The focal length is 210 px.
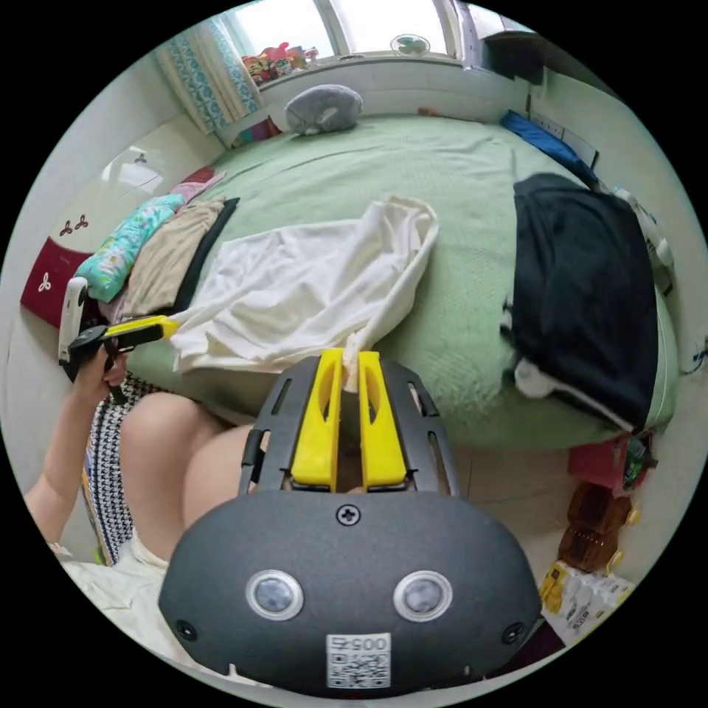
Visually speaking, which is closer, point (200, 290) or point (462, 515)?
point (462, 515)

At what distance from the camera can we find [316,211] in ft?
1.095

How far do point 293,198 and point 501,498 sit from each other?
105.3 centimetres

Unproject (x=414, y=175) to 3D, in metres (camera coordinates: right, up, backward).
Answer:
(0.123, 0.378, -0.323)

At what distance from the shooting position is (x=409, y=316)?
230 mm

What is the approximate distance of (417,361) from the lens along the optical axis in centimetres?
21.5

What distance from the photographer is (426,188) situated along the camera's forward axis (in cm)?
30.0

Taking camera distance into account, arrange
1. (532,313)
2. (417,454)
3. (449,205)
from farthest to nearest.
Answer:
(449,205) > (532,313) > (417,454)

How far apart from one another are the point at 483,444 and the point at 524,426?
0.057m

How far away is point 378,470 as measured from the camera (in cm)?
6.1

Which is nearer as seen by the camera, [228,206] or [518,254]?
[518,254]

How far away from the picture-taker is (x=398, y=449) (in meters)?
0.067

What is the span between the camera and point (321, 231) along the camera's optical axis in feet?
0.974

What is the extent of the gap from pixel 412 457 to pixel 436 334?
17.8 centimetres

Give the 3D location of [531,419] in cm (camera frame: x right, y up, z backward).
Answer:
(21.1, -7.6, -18.7)

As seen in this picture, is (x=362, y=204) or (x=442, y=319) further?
(x=362, y=204)

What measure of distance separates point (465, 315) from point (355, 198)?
0.297 m

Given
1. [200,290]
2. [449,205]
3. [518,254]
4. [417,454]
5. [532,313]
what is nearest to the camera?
[417,454]

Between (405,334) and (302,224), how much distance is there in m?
0.290

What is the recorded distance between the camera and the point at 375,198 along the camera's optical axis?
1.011 feet

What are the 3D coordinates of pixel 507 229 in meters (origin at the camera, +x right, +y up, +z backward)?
(0.242, 0.202, -0.238)

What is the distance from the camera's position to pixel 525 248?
18.3 cm

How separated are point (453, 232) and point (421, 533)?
0.338 metres
